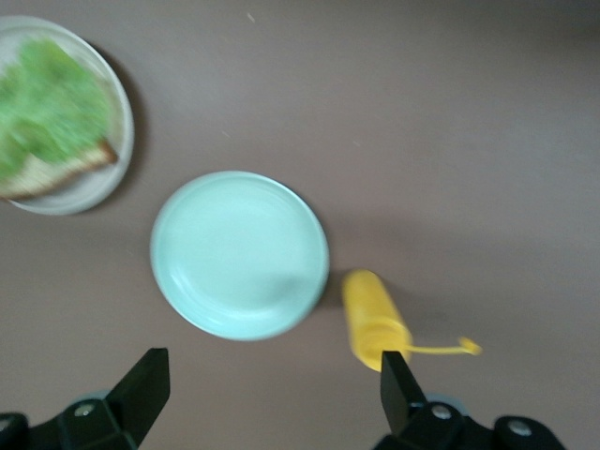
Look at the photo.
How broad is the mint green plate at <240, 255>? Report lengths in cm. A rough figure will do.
20

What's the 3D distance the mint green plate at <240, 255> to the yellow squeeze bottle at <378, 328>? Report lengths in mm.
194

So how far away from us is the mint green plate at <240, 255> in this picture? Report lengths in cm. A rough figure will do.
43

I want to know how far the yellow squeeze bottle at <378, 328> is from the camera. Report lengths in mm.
307

